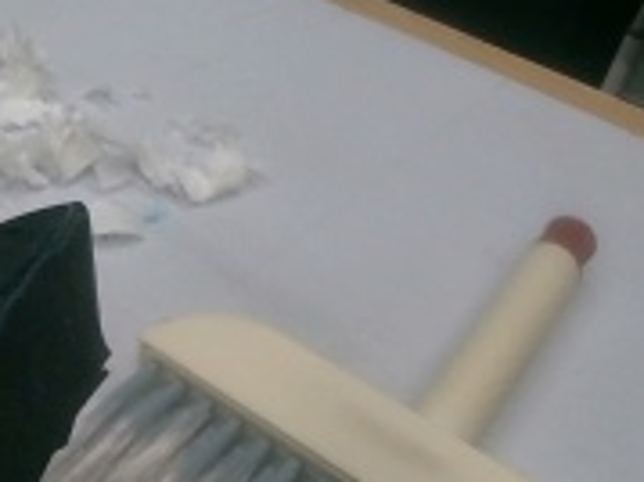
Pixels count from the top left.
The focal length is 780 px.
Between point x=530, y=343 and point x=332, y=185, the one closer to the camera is point x=530, y=343.
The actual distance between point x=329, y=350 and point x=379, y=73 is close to 23.2 centimeters.
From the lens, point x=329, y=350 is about 26.0 centimeters away.
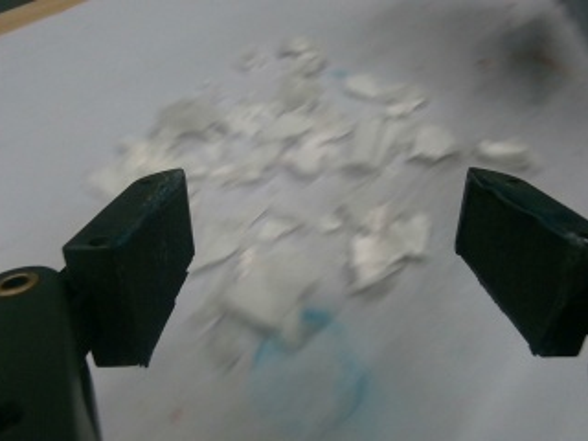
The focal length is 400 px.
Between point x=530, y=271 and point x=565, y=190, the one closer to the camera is point x=530, y=271.
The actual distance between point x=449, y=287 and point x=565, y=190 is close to 9.4 centimeters.
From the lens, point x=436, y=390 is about 15.2 centimeters away.
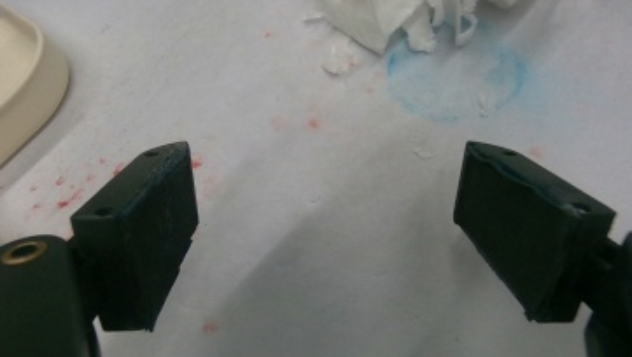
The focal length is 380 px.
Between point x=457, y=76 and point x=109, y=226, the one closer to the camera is point x=109, y=226.
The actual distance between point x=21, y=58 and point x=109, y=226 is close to 17.8 centimeters.
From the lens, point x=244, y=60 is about 15.9 centimeters away.
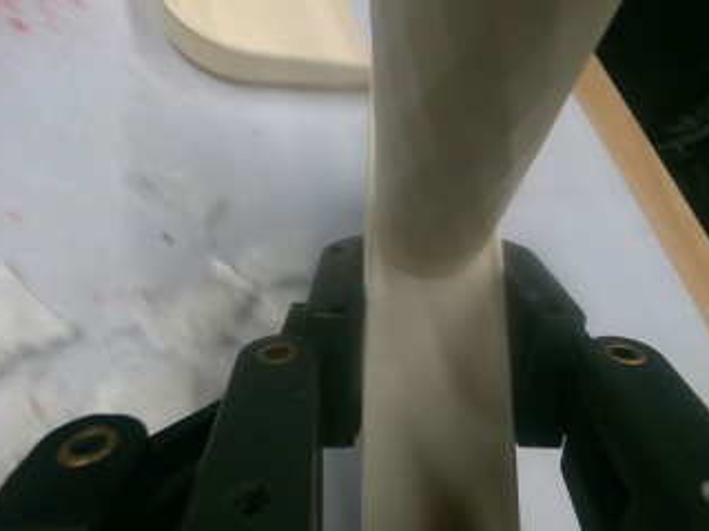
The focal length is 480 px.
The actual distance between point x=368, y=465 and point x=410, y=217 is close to 4.2 centimeters.
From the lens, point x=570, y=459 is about 7.3 centimeters away.
